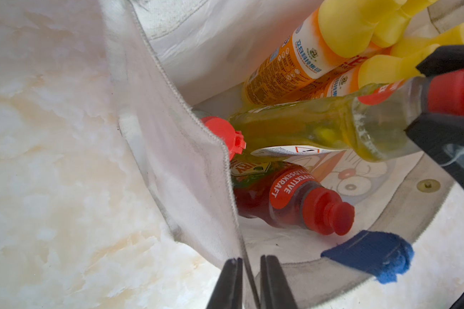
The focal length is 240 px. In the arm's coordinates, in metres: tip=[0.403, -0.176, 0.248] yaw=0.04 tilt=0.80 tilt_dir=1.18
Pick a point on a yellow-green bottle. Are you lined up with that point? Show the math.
Yellow-green bottle: at (330, 125)
Spot straight below the gripper: (248, 272)
Gap right in the image ≈ 0.061 m
Gap up in the image ≈ 0.068 m
Image right, in the arm's axes = (cos(yaw), sin(yaw)) = (cos(0.04), sin(0.04)) = (0.999, 0.040)
Image up, in the arm's axes = (-sin(yaw), cos(yaw)) = (-0.040, 0.999)
Move = gap right × image right + gap up × image up = 0.061 × (0.999, 0.040) + 0.068 × (-0.040, 0.999) = (0.058, 0.070) m
Target = tip + move = (0.403, -0.176) + (0.058, 0.070) = (0.461, -0.106) m
Length of the move = √(0.058² + 0.070²) = 0.091 m
Lined up (within 0.02 m)? 0.091 ≥ 0.02, so no
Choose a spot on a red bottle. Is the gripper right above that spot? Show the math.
Red bottle: at (273, 195)
Spot straight below the gripper: (248, 272)
Gap right in the image ≈ 0.050 m
Gap up in the image ≈ 0.029 m
Image right, in the arm's axes = (cos(yaw), sin(yaw)) = (cos(0.04), sin(0.04)) = (0.999, 0.040)
Image up, in the arm's axes = (-sin(yaw), cos(yaw)) = (-0.040, 0.999)
Move = gap right × image right + gap up × image up = 0.050 × (0.999, 0.040) + 0.029 × (-0.040, 0.999) = (0.049, 0.031) m
Target = tip + move = (0.403, -0.176) + (0.049, 0.031) = (0.452, -0.145) m
Length of the move = √(0.049² + 0.031²) = 0.058 m
Lined up (within 0.02 m)? 0.058 ≥ 0.02, so no
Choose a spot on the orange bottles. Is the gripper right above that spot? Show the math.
Orange bottles: at (285, 68)
Spot straight below the gripper: (248, 272)
Gap right in the image ≈ 0.093 m
Gap up in the image ≈ 0.159 m
Image right, in the arm's axes = (cos(yaw), sin(yaw)) = (cos(0.04), sin(0.04)) = (0.999, 0.040)
Image up, in the arm's axes = (-sin(yaw), cos(yaw)) = (-0.040, 0.999)
Move = gap right × image right + gap up × image up = 0.093 × (0.999, 0.040) + 0.159 × (-0.040, 0.999) = (0.087, 0.163) m
Target = tip + move = (0.403, -0.176) + (0.087, 0.163) = (0.490, -0.013) m
Length of the move = √(0.087² + 0.163²) = 0.185 m
Lined up (within 0.02 m)? 0.185 ≥ 0.02, so no
